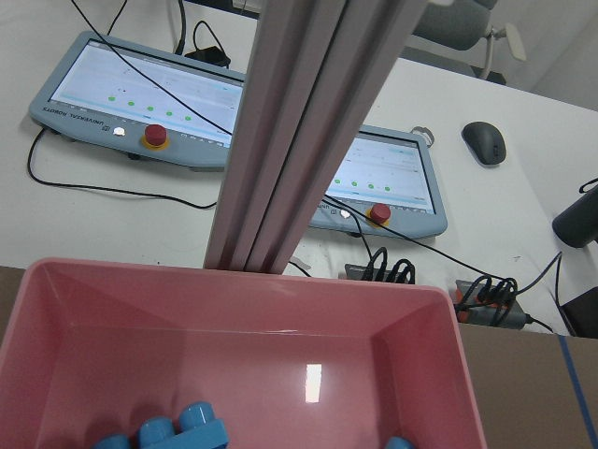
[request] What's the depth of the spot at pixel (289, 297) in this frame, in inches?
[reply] 14.2
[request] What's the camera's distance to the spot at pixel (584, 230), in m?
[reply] 0.762
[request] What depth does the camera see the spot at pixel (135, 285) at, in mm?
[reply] 325
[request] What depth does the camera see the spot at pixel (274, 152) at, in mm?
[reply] 236
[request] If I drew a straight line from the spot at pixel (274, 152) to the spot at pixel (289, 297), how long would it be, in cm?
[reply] 16.0
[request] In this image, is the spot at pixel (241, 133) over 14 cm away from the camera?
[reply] Yes.
